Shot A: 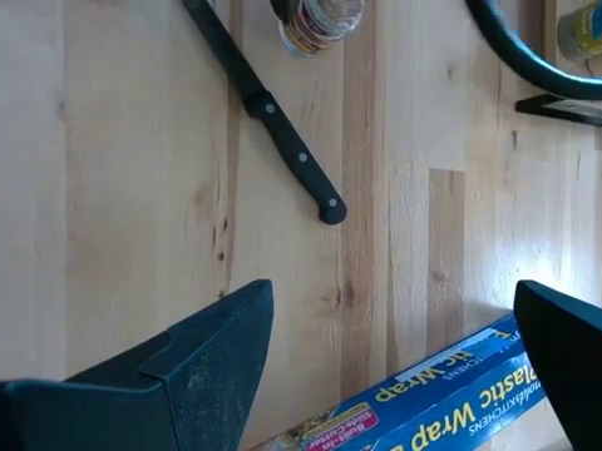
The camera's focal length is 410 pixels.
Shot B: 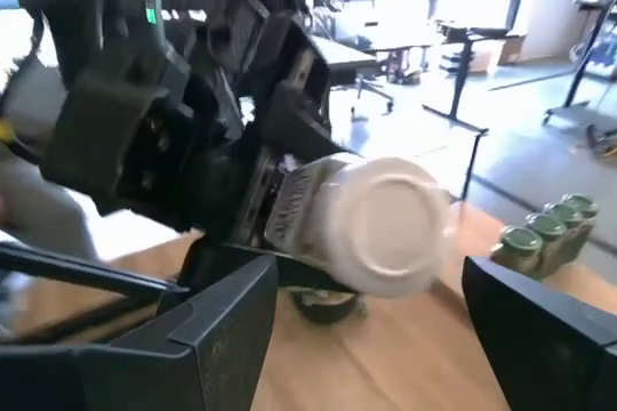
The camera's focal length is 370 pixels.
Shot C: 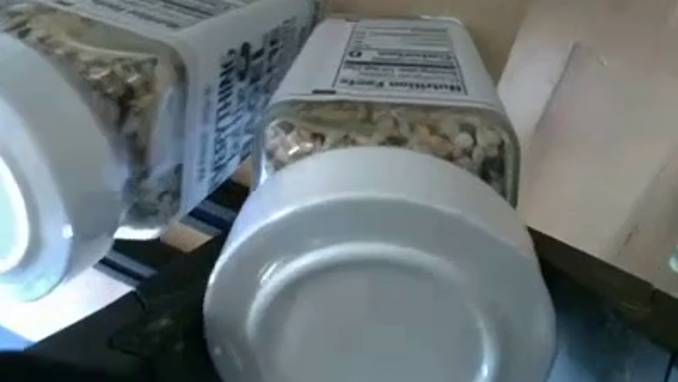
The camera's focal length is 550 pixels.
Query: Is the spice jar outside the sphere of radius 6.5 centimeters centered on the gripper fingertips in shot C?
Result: no
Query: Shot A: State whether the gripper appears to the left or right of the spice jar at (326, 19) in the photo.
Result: right
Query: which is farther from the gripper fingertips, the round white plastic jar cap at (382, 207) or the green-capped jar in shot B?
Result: the green-capped jar
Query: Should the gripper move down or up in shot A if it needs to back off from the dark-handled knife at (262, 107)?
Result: down
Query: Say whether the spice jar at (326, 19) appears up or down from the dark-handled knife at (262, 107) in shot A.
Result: up
